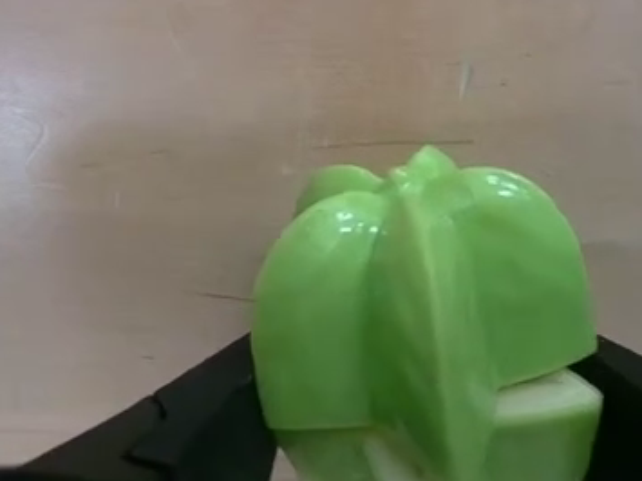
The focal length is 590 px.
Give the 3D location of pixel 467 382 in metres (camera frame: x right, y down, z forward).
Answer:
(0.019, 0.019, 0.075)

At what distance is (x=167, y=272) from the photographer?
0.113 m

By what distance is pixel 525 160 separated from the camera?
10.5 cm

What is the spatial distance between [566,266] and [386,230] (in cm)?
2.6

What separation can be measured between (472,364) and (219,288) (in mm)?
55

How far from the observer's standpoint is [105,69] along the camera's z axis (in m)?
0.102

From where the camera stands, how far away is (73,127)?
0.105 meters

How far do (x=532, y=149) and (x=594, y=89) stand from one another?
15mm

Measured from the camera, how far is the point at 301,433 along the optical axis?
0.086m

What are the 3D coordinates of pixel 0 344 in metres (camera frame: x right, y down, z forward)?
(-0.061, 0.020, 0.117)

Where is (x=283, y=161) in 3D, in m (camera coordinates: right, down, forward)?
(-0.006, -0.014, 0.106)

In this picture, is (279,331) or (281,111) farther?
(281,111)

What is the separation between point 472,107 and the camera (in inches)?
4.04

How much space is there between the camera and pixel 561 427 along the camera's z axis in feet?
0.259

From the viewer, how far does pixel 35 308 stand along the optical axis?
115 millimetres

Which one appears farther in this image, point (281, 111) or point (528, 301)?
point (281, 111)

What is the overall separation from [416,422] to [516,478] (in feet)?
0.059

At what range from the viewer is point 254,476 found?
8.5cm

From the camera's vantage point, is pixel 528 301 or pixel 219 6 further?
pixel 219 6

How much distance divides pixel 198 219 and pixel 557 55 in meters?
0.071

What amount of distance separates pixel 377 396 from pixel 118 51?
70 mm
